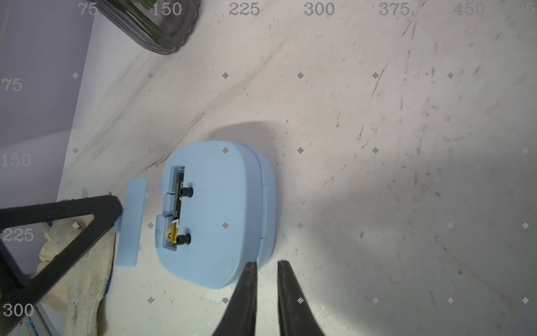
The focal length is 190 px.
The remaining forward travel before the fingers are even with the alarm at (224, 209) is 3cm.
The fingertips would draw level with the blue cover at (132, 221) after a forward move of 4cm.
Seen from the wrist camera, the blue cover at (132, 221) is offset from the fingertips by 10cm left.
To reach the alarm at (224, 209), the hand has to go left.
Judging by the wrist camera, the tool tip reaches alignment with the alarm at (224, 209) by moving up.
